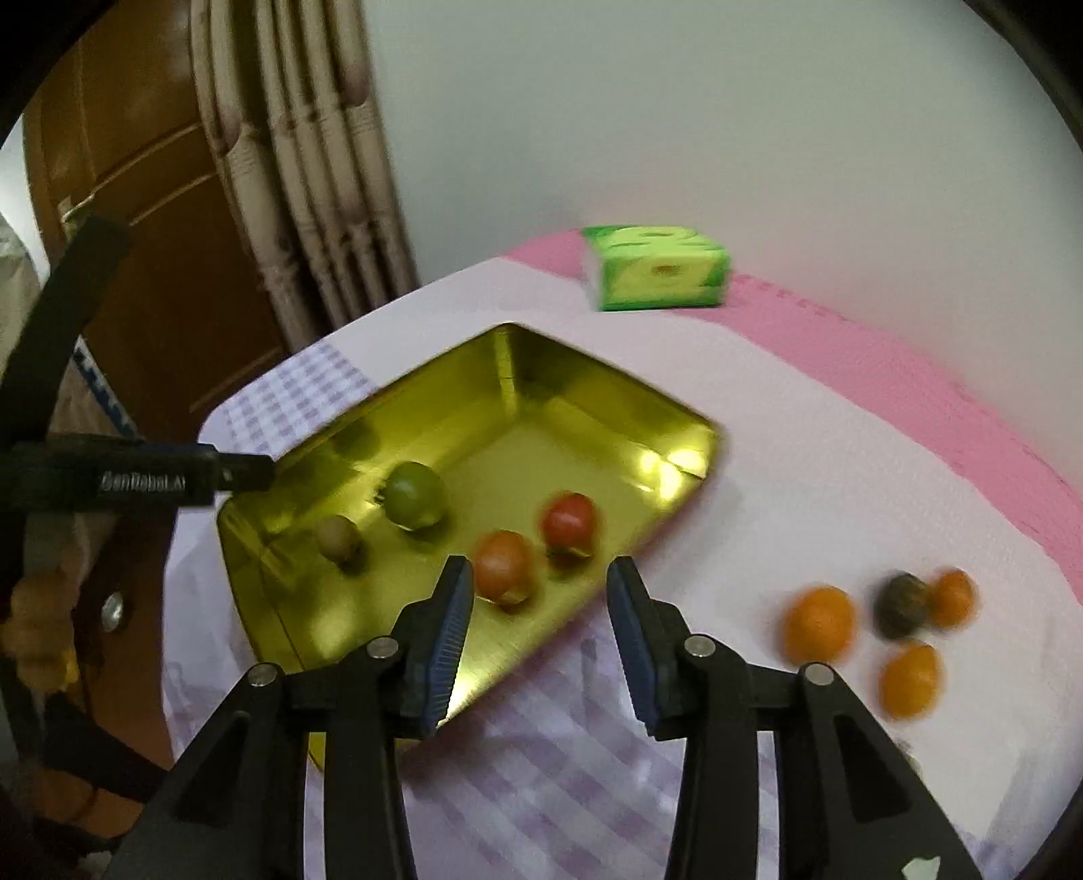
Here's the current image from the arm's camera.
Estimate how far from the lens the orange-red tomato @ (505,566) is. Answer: Around 0.174m.
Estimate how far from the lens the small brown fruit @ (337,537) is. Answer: Around 0.200m.
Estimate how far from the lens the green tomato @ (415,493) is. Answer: Around 0.208m.
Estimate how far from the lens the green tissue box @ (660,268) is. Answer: Around 0.340m.
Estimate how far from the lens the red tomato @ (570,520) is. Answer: Around 0.192m.
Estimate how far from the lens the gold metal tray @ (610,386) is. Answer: Around 0.240m.
